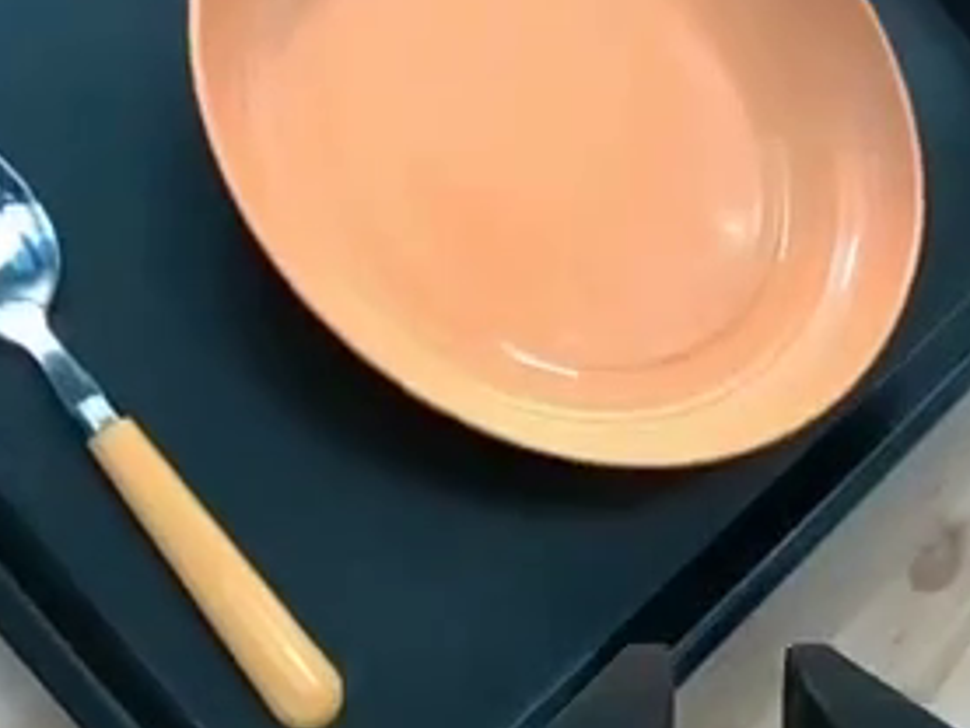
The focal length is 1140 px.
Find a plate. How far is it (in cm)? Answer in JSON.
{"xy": [544, 71], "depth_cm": 39.1}
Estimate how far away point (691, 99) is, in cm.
41.3
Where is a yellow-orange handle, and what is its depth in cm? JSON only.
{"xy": [271, 649], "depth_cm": 30.7}
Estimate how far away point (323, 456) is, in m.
0.332
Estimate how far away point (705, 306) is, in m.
0.395
